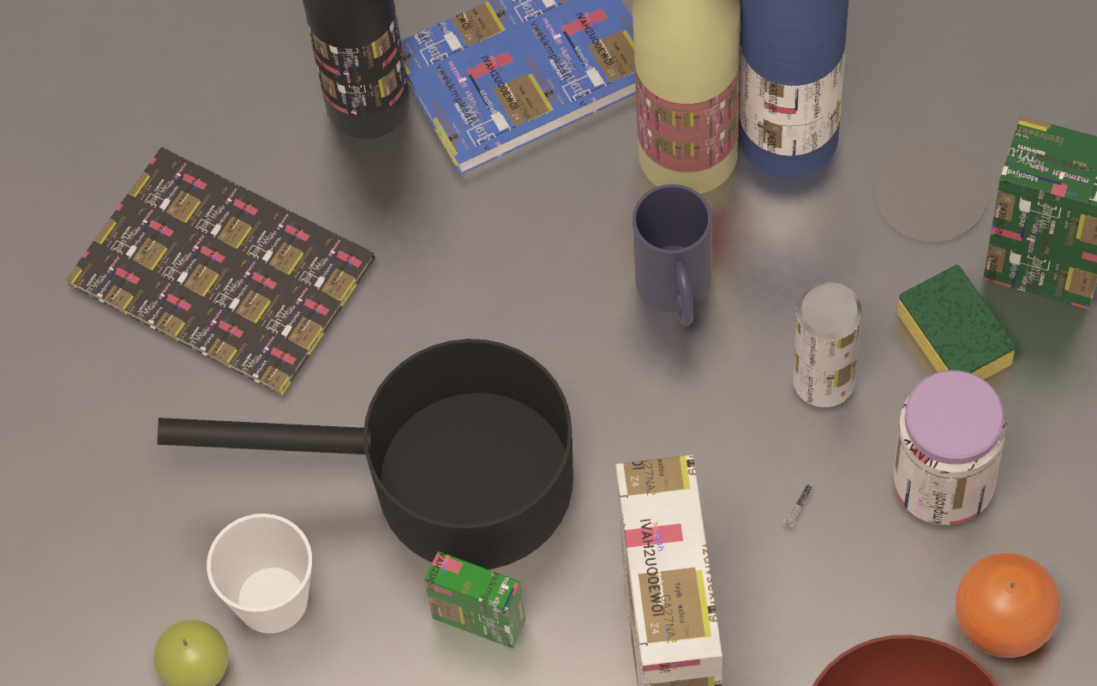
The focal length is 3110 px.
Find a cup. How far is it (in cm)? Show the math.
Position in the image: (262, 571)
Opposite edges: (226, 527), (304, 610)
Apparent size = sqrt((304 - 226)**2 + (610 - 527)**2) = 114 px
Real size ~ 9.3 cm
Distance = focal length * real size / apparent size = 3110 * 9.3 / 114 = 253.7 cm
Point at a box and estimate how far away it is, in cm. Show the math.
Position in the image: (668, 574)
Opposite edges: (623, 580), (709, 569)
Apparent size = sqrt((709 - 623)**2 + (580 - 569)**2) = 87 px
Real size ~ 6.7 cm
Distance = focal length * real size / apparent size = 3110 * 6.7 / 87 = 239.5 cm
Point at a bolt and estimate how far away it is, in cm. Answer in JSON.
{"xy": [797, 507], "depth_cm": 258.0}
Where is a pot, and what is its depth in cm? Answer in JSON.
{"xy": [444, 450], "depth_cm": 262.2}
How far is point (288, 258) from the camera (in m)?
2.704
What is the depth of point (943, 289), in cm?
263.5
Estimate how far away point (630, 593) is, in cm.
239.1
